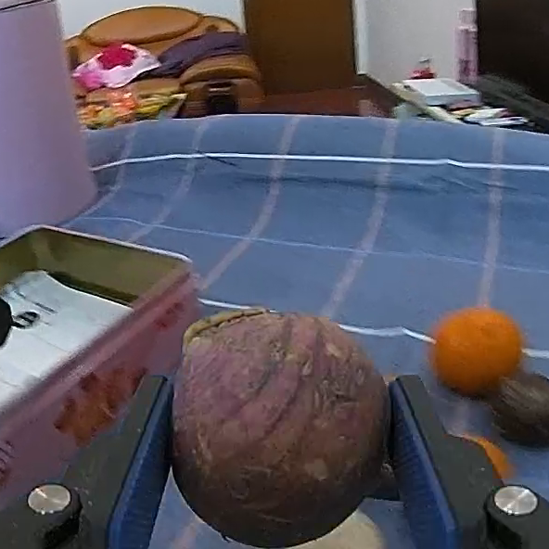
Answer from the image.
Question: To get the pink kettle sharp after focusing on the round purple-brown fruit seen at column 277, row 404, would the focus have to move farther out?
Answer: yes

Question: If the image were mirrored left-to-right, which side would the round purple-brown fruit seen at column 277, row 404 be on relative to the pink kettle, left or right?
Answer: left

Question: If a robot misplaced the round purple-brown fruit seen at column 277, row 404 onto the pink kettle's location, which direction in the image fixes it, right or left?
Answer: right

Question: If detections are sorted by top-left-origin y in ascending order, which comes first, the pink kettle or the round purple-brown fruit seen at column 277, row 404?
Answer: the pink kettle

